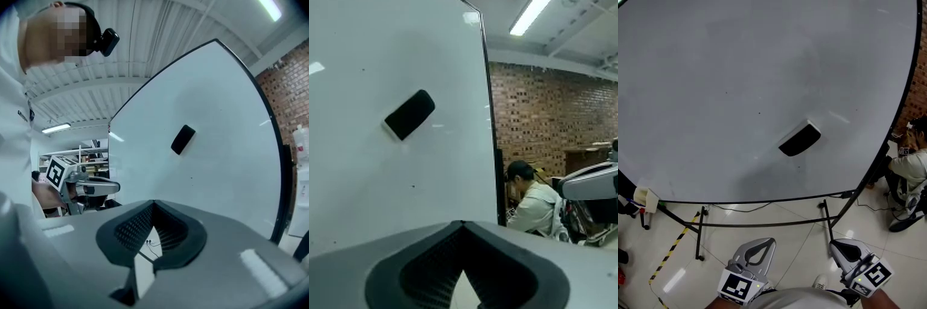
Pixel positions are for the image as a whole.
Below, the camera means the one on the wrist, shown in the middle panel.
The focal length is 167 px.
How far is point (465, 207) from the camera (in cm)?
42.8
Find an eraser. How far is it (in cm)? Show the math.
Location: (407, 113)
Endpoints: (402, 104), (419, 124)
Span in the image = √((419 − 402)² + (124 − 104)²) = 26 px
True span ≈ 5.5 cm
Distance from the camera = focal length × true span ÷ span in the image = 167 × 5.5 ÷ 26 = 35.3 cm
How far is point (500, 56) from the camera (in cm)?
255.4
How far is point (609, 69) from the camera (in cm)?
303.5
